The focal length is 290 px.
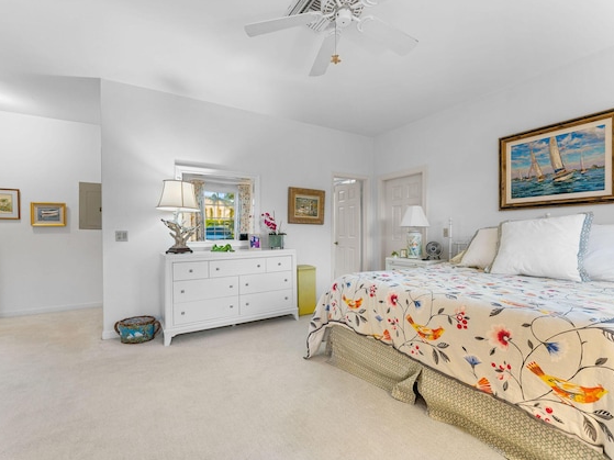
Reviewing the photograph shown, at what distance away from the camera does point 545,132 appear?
2927mm

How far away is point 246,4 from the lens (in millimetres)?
1965

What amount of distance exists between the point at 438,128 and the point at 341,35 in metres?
2.19

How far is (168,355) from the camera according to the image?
2536 mm

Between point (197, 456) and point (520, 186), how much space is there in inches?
142

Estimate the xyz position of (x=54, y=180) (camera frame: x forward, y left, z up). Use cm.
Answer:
(381, 346, 68)

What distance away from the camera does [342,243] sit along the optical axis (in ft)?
17.2

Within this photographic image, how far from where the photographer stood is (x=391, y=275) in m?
2.41

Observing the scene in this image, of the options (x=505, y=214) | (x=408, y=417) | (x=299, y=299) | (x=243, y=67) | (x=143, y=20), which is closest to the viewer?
(x=408, y=417)

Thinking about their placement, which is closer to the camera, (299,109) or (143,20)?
(143,20)

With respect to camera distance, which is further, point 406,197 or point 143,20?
point 406,197

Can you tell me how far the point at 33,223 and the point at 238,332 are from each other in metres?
3.19

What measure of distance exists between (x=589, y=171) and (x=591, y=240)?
810 millimetres

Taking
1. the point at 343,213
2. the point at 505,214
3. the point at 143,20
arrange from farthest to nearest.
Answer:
the point at 343,213, the point at 505,214, the point at 143,20

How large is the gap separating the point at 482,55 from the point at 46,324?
536cm

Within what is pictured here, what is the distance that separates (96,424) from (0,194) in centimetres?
369

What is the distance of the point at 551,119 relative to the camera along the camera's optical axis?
9.54ft

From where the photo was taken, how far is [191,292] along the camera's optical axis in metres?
2.87

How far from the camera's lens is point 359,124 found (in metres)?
4.31

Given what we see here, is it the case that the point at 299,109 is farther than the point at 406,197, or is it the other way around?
the point at 406,197

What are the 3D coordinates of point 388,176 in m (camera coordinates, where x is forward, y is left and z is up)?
(4.61, -1.27, 0.85)

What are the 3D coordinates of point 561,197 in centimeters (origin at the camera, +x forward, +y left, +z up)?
(283, -239, 31)

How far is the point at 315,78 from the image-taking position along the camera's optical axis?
9.83 feet
